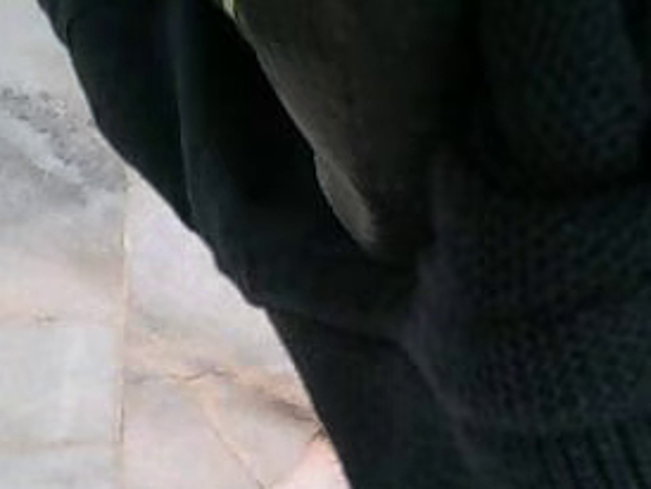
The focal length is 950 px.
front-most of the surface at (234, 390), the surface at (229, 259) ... The surface at (229, 259).
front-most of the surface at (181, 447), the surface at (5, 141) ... The surface at (5, 141).
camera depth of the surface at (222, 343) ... 94.2 centimeters.
